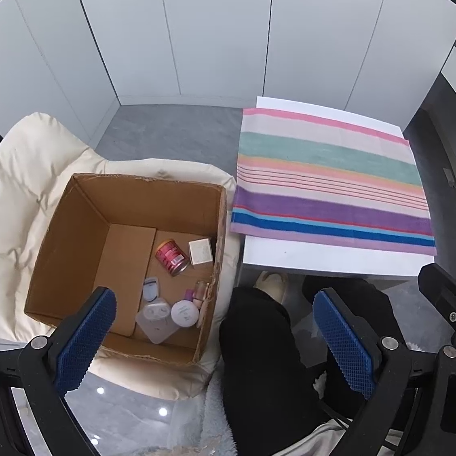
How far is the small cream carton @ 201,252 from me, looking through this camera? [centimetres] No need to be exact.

51 cm

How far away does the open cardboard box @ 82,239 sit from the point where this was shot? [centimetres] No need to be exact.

48 cm

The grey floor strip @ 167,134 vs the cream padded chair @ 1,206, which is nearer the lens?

the cream padded chair

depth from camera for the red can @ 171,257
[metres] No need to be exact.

0.51 m

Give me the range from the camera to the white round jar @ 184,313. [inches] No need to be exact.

19 in

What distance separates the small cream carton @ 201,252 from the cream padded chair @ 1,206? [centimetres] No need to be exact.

45 cm

